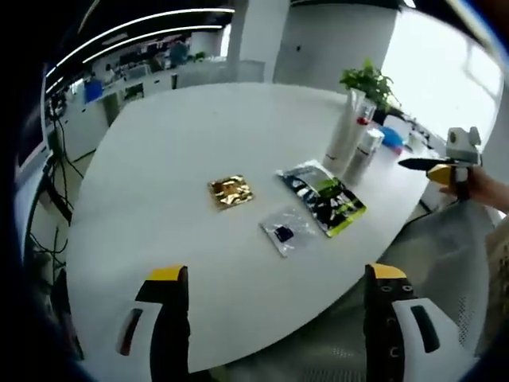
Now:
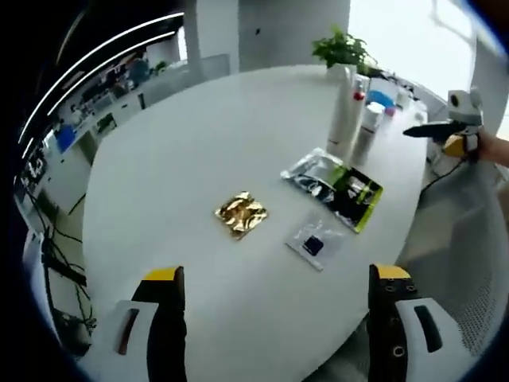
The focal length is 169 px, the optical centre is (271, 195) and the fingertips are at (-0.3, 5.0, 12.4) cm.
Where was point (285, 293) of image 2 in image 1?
[246, 265]
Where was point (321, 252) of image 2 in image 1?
[289, 241]
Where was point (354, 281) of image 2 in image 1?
[317, 277]
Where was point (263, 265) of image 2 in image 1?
[235, 236]
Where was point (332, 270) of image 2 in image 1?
[296, 260]
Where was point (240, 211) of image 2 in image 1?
[231, 189]
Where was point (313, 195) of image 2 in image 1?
[299, 195]
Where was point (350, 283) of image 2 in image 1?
[310, 278]
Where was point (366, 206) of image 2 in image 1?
[344, 218]
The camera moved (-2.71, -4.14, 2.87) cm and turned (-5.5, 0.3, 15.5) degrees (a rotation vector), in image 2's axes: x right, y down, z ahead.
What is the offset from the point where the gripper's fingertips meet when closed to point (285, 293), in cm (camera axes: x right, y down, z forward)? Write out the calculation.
In image 1: (246, 265)
Lens distortion: too large to triangulate
Depth by eye ≈ 17.6 cm
Right of the camera ≈ 1.6 cm
Down from the camera ≈ 11.6 cm
Offset = (right, down, depth) − fingertips = (1.6, 11.6, 17.6) − (-0.3, 5.0, 12.4) = (1.9, 6.6, 5.2) cm
Would the fingertips close on that exact spot? no
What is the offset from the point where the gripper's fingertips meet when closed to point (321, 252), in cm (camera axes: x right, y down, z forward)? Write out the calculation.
In image 1: (289, 241)
Lens distortion: too large to triangulate
Depth by eye ≈ 20.6 cm
Right of the camera ≈ 6.6 cm
Down from the camera ≈ 7.5 cm
Offset = (right, down, depth) − fingertips = (6.6, 7.5, 20.6) − (-0.3, 5.0, 12.4) = (6.9, 2.5, 8.2) cm
Would the fingertips close on that exact spot? no
